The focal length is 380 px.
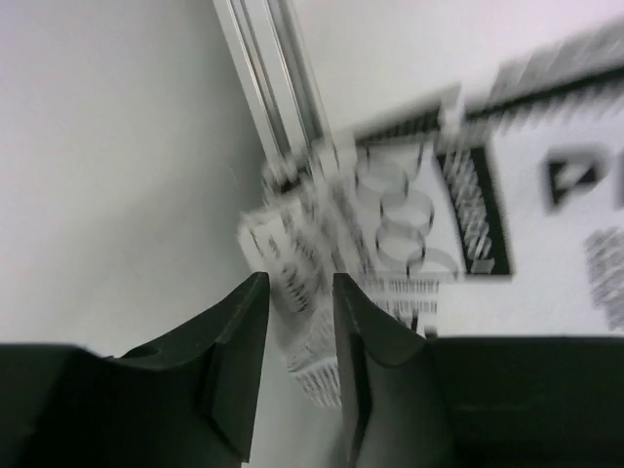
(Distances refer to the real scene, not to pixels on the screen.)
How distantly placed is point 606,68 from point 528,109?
18mm

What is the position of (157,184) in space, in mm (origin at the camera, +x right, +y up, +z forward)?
(-87, 28, 216)

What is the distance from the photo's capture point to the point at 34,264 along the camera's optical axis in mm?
175

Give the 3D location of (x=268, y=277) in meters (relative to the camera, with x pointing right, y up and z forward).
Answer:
(-0.017, -0.017, 0.153)

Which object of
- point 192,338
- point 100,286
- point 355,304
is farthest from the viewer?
point 100,286

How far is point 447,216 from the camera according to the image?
0.13 metres

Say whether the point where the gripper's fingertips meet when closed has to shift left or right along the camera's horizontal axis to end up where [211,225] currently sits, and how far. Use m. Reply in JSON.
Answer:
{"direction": "left", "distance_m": 0.057}

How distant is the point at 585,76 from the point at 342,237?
0.09 m

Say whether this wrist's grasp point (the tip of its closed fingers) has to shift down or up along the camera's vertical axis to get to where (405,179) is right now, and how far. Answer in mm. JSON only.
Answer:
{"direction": "up", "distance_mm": 35}

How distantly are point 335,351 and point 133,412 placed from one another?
0.490 feet

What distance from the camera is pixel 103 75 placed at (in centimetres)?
19.3

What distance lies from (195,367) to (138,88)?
0.616ft

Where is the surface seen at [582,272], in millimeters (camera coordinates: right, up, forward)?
(87, -12, 120)

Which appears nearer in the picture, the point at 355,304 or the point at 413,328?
the point at 355,304

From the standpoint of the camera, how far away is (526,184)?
0.11 m

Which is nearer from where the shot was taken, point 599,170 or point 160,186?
point 599,170

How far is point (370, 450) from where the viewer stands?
7.4 centimetres

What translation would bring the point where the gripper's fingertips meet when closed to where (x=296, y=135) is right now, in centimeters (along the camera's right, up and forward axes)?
(-0.1, 6.1, 2.3)

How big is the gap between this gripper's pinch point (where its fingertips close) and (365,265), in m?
0.03

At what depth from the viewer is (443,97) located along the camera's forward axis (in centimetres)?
12.4

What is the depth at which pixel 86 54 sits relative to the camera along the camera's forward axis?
0.612 ft

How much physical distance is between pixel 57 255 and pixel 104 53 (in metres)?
0.10

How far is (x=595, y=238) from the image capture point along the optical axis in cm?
11.3

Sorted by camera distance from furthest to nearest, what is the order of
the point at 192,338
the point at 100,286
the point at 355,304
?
the point at 100,286, the point at 355,304, the point at 192,338

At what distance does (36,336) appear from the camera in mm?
177

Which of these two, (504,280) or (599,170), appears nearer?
(599,170)

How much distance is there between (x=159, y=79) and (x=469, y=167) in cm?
17.5
